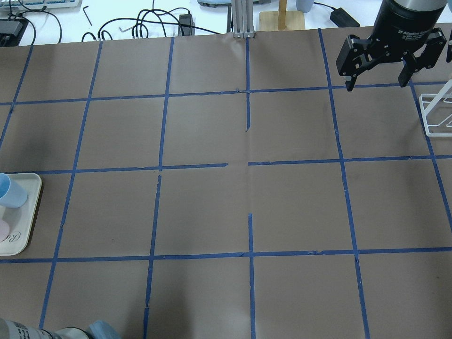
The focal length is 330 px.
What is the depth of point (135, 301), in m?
0.756
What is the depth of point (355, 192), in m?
0.834
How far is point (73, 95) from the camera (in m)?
1.016
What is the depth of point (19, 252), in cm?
81.5
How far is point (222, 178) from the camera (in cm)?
86.8
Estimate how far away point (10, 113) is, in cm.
99.6
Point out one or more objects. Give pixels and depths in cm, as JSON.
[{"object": "wooden mug tree", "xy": [281, 19], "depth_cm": 114.4}, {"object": "black power adapter", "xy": [339, 17], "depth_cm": 116.2}, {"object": "blue cup on desk", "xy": [303, 6], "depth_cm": 117.9}]
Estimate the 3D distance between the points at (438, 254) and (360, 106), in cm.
43.3
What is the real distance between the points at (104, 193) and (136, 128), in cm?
20.6
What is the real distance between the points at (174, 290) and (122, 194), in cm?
28.8
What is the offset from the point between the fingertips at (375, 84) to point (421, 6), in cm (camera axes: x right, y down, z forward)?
-1.7, -4.7, -17.9
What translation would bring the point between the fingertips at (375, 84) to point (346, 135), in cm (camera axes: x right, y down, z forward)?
5.6, 5.5, 33.1
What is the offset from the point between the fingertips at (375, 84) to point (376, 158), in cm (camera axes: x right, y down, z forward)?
12.5, 11.9, 29.8
